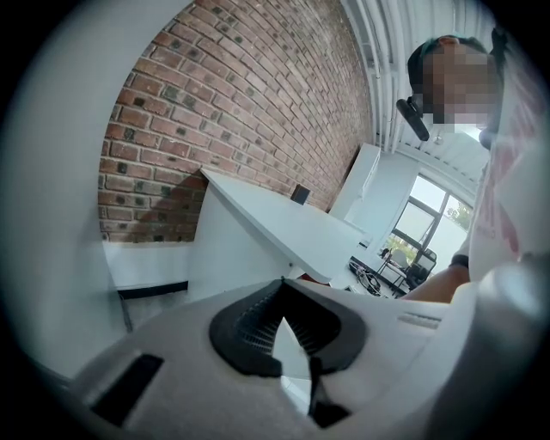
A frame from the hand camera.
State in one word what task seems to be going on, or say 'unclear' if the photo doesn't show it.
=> Unclear
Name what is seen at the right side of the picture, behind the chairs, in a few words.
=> a window
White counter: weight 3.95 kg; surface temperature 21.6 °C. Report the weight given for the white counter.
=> 3.95 kg
How far into the scene is the brick wall located at (215,104), counting from the camera, in cm? Number only.
=> 38.8
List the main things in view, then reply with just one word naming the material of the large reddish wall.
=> Brick
